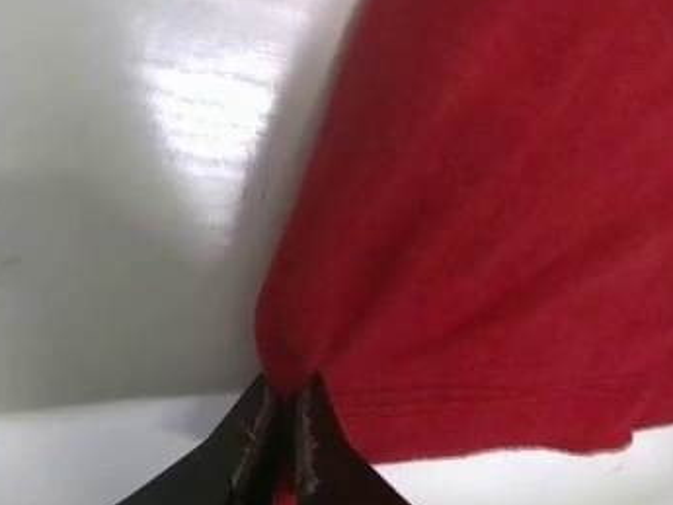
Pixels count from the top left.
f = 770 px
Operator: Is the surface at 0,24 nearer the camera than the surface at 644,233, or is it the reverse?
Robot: Going with the surface at 0,24.
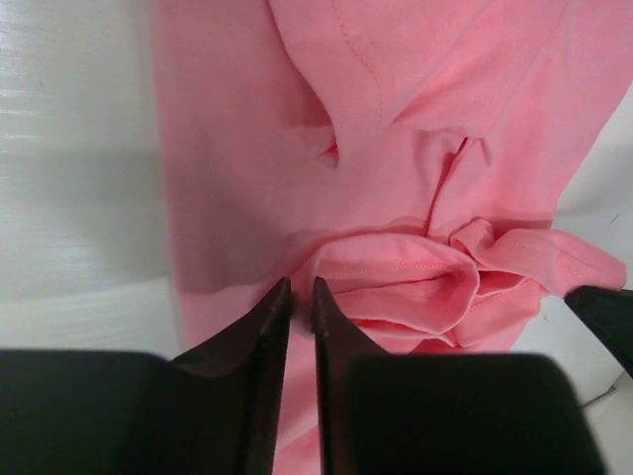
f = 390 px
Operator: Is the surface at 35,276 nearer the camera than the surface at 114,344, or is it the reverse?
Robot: Going with the surface at 35,276.
